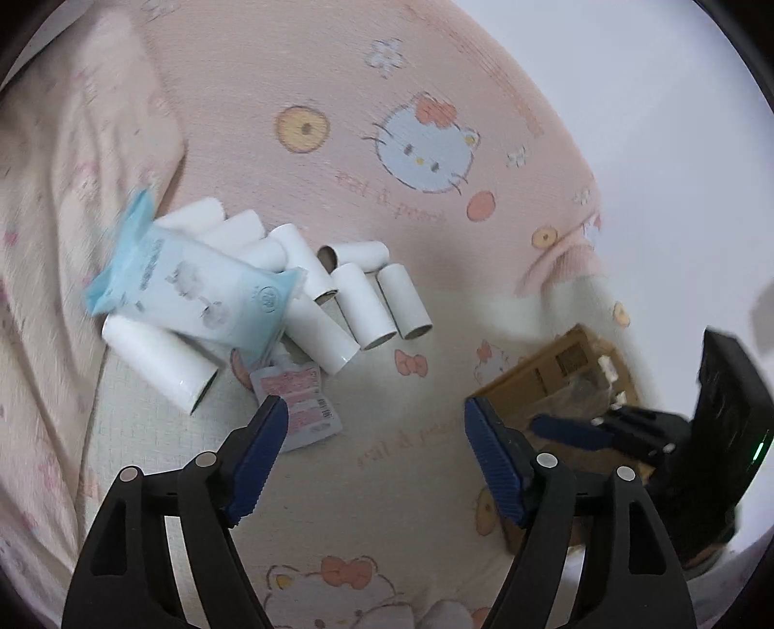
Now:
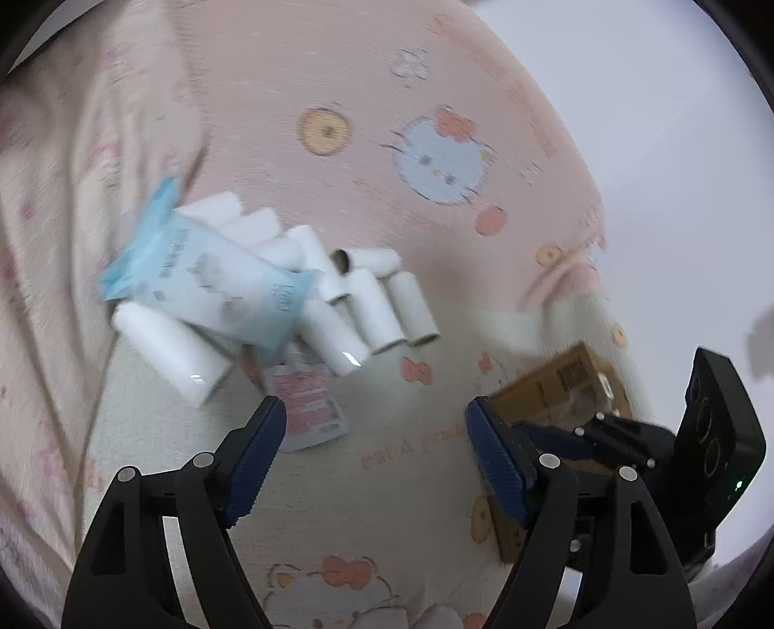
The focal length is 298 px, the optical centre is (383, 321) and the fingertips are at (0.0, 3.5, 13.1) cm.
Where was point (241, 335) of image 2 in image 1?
[225, 340]
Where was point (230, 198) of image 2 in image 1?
[212, 204]
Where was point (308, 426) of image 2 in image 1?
[299, 427]
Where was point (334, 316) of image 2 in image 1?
[321, 314]
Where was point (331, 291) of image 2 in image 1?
[317, 289]
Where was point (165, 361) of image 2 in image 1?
[153, 370]
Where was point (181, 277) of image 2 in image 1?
[159, 288]
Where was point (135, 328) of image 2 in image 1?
[123, 340]
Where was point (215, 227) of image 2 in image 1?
[196, 234]
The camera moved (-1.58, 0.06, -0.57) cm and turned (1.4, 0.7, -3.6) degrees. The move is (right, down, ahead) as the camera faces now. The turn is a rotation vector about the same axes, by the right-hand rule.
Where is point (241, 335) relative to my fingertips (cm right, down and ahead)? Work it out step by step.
In image 1: (225, 340)
Lens distortion: too large to triangulate
Estimated depth ~ 20.2 cm
Right of the camera ~ -10.5 cm
Down from the camera ~ 1.0 cm
Offset = (right, down, depth) - fingertips = (-10.5, 1.0, 20.2) - (0.0, 3.5, 13.1) = (-10.5, -2.5, 7.1) cm
Is that point where the fingertips would close? no
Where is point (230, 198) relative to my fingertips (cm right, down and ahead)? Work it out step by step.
In image 1: (212, 204)
Lens distortion: too large to triangulate
Estimated depth ~ 26.6 cm
Right of the camera ~ -16.2 cm
Down from the camera ~ -13.0 cm
Offset = (right, down, depth) - fingertips = (-16.2, -13.0, 26.6) - (0.0, 3.5, 13.1) = (-16.2, -16.5, 13.5) cm
Is that point where the fingertips would close? no
